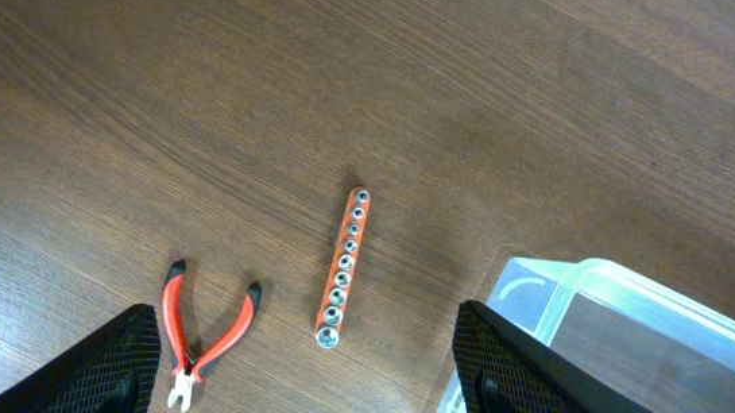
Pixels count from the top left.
(1) How far must I translate sideways so my jaws align with the pliers?
[A] 3.5 inches right
[B] 3.5 inches left
Solution: B
(2) Going 10 inches along the direction the fingers point: short of the pliers still?
[A] No
[B] Yes
Solution: A
(3) The pliers relative to the end effector axis, up/down, as seen from the wrist camera?
[A] 8.0 inches down
[B] 8.0 inches up
Solution: A
